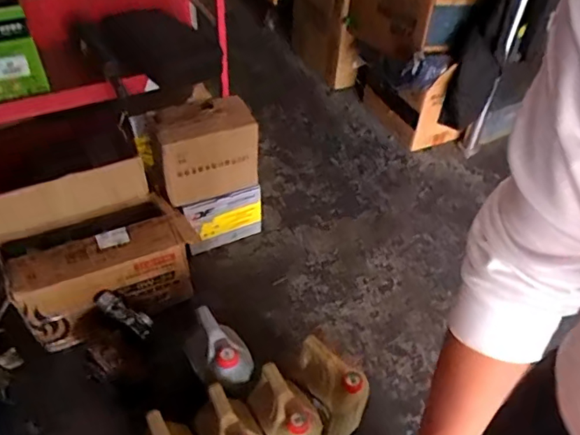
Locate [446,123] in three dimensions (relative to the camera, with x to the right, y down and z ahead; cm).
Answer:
(63.4, -37.7, 210.7)

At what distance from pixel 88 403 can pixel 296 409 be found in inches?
26.44

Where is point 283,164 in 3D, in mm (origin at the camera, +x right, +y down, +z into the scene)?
(-24, -204, 2080)

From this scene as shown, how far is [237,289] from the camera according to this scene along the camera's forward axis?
162.4 centimetres

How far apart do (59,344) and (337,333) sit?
775 millimetres

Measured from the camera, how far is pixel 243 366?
1.181m

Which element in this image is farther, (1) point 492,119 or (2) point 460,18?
(1) point 492,119

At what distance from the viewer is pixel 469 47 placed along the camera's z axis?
6.081 feet

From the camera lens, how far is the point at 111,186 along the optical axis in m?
1.477

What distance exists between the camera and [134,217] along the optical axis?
1542 mm

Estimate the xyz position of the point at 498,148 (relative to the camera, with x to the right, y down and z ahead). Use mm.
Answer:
(901, -294, 2221)

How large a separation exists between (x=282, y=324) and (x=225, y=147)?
562 millimetres

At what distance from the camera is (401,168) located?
2.090 metres

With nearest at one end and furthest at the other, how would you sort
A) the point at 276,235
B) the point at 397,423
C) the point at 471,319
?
the point at 471,319 < the point at 397,423 < the point at 276,235

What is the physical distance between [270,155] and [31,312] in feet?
3.474

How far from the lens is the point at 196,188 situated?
1.558 metres

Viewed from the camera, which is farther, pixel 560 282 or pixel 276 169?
pixel 276 169

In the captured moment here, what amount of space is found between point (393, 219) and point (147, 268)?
915 millimetres

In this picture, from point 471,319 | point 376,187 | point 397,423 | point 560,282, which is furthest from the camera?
point 376,187

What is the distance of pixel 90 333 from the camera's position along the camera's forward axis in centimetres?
146.4

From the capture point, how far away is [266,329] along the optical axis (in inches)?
62.65

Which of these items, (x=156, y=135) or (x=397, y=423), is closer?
(x=397, y=423)

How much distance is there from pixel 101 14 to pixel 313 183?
0.877 m
